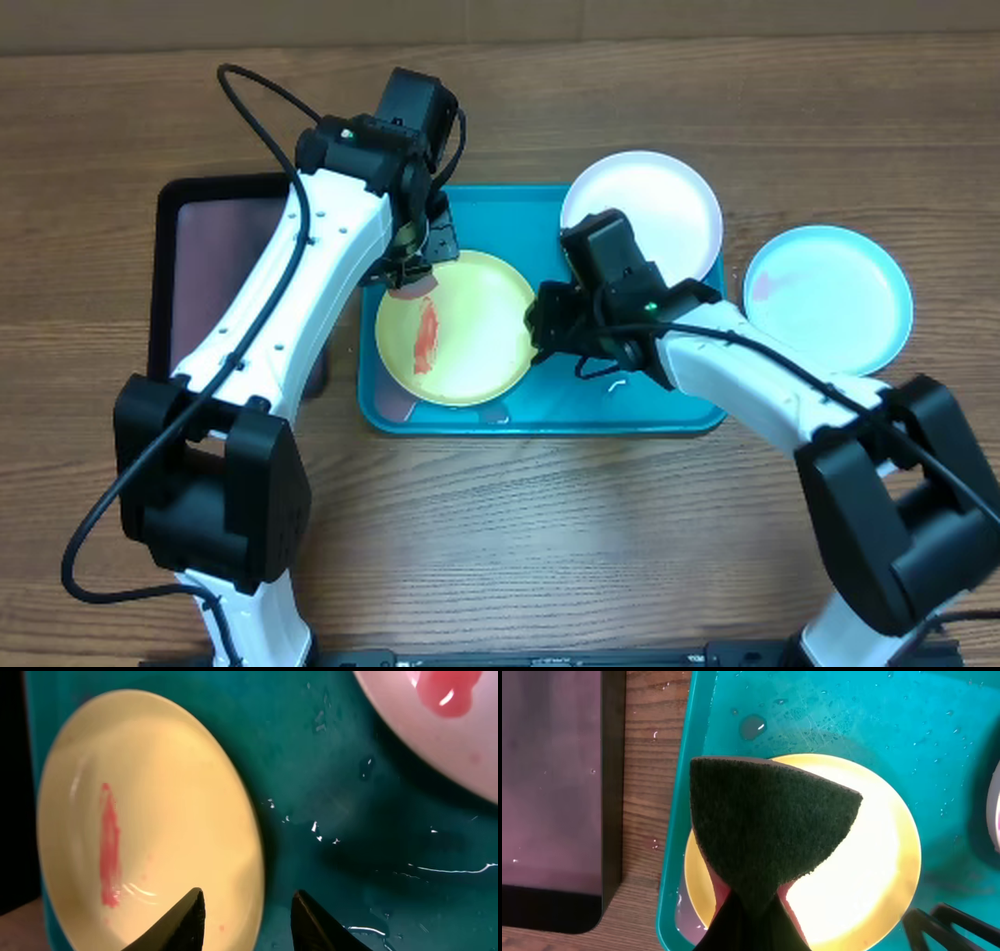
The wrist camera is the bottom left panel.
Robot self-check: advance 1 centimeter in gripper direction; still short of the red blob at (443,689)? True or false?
True.
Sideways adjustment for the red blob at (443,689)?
From here, 6.7 centimeters to the right.
